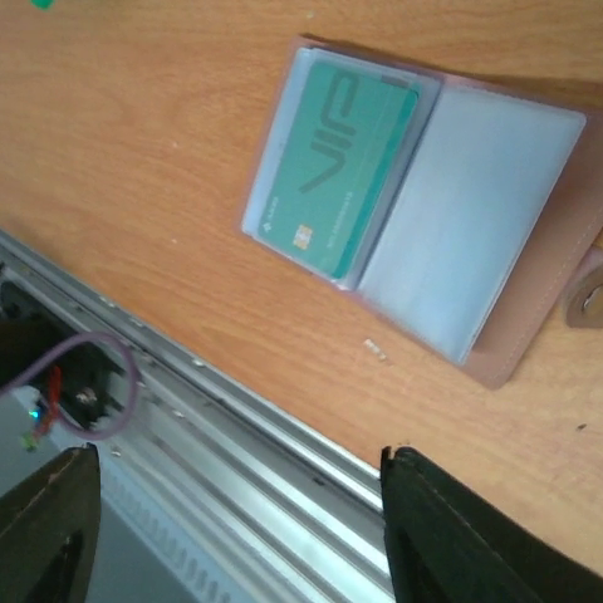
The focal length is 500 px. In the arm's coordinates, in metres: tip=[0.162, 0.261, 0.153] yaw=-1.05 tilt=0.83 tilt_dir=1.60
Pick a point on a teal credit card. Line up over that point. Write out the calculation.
Teal credit card: at (354, 113)
Going straight down, the gripper lands at: (484, 359)
Gap right in the image ≈ -0.054 m
Gap up in the image ≈ 0.101 m
Image right, in the arm's axes = (cos(yaw), sin(yaw)) = (cos(-1.05), sin(-1.05)) = (0.498, -0.867)
Image up, in the arm's axes = (-sin(yaw), cos(yaw)) = (0.867, 0.498)
Move = gap right × image right + gap up × image up = -0.054 × (0.498, -0.867) + 0.101 × (0.867, 0.498) = (0.061, 0.097) m
Target = tip + move = (0.162, 0.261) + (0.061, 0.097) = (0.223, 0.358) m
Length of the move = √(0.061² + 0.097²) = 0.115 m
Lined up before moving (within 0.02 m)? 0.115 ≥ 0.02, so no
